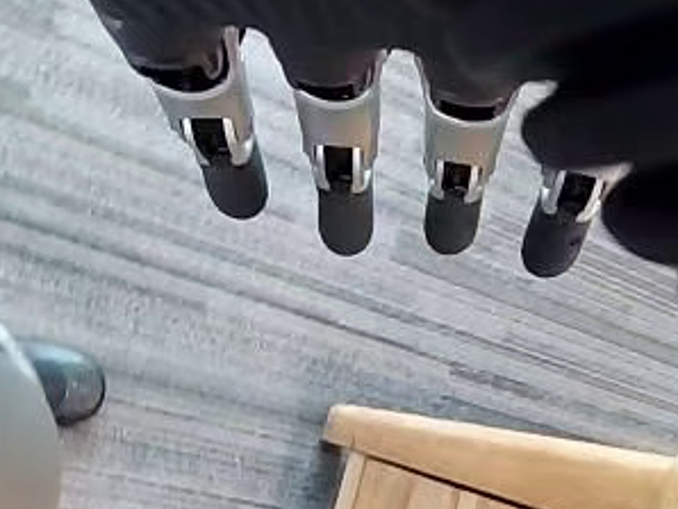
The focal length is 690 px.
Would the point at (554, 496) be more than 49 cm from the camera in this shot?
no
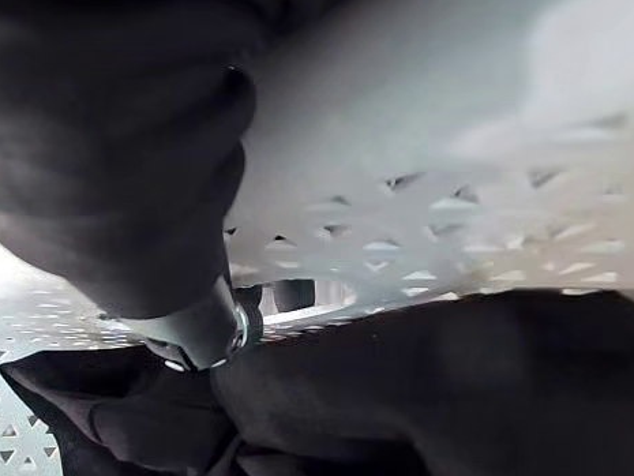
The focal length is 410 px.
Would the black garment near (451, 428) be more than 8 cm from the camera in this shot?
yes
